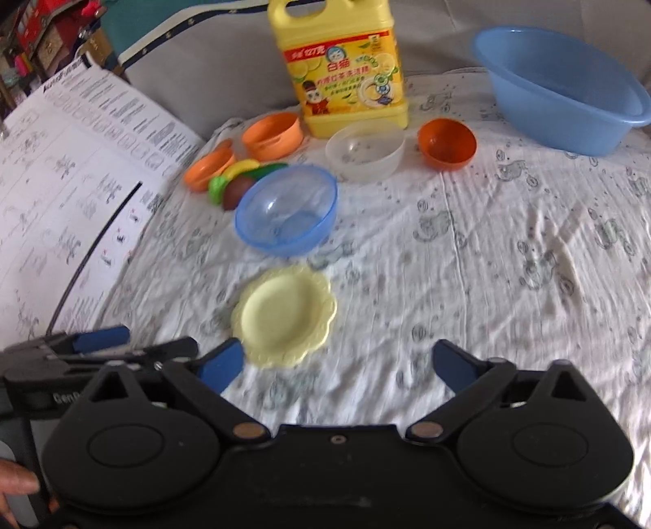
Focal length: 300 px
Which one is closer up, the yellow detergent jug at (342, 61) or the yellow scalloped plate at (285, 315)?
yellow scalloped plate
Is the small orange bowl at (446, 142) farther from the camera than point (461, 424), or is it the other way around?
small orange bowl at (446, 142)
The big blue basin at (562, 89) or point (506, 199), farther from camera?
big blue basin at (562, 89)
Which has the lower depth value, point (332, 399) or point (473, 397)?
point (473, 397)
Checking: how far is the yellow scalloped plate at (285, 315) from the small orange bowl at (446, 142)? (in inches) Number only.
10.0
